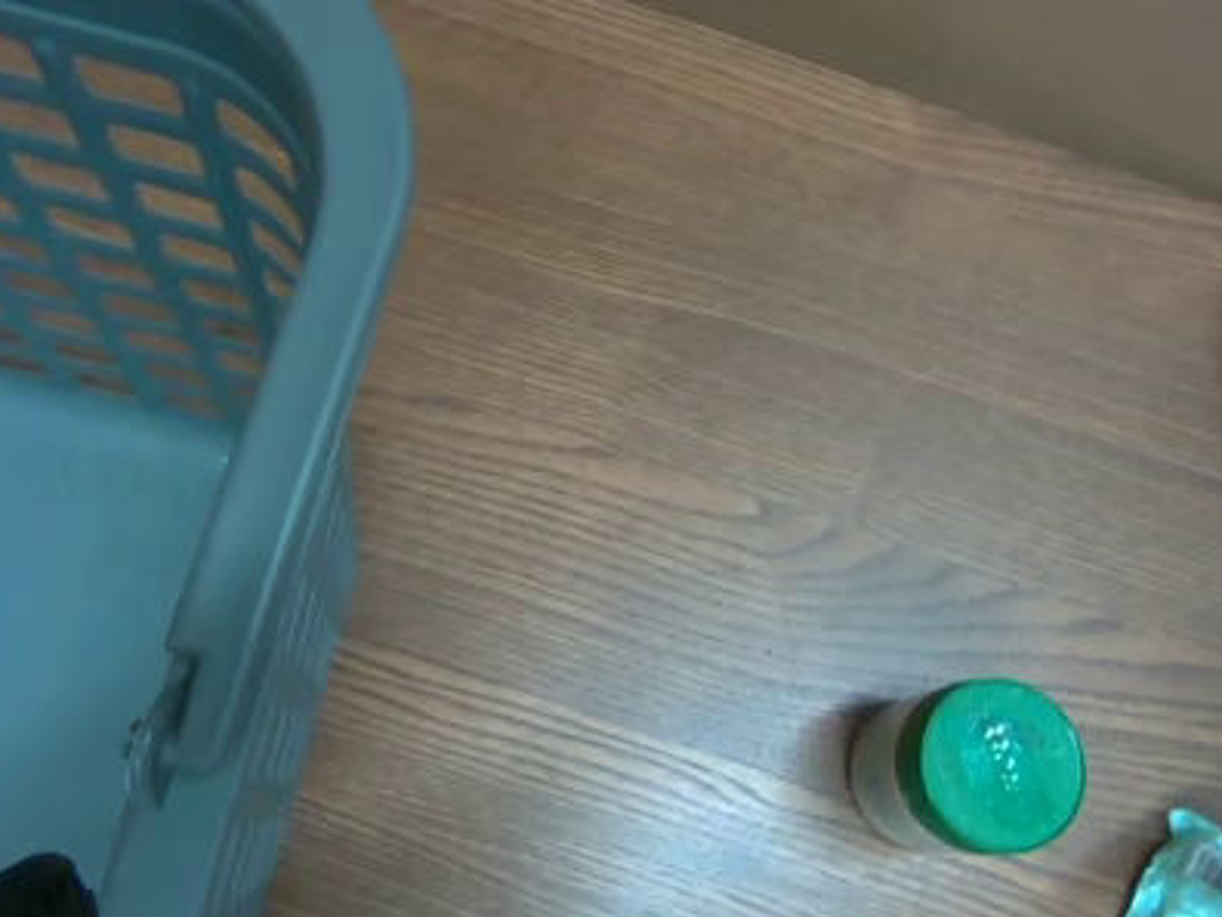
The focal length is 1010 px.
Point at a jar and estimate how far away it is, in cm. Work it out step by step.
Pixel: (970, 767)
Opposite edges: (967, 683), (967, 847)
Apparent span = 847 - 683 = 164 px
Actual span ≈ 6.0 cm
Depth = focal length × actual span / apparent span = 1010 × 6.0 / 164 = 37.0 cm
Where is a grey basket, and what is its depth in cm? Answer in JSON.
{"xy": [23, 226], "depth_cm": 30.7}
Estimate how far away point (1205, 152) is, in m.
0.53
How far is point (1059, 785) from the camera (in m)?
0.38
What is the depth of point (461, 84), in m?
0.52
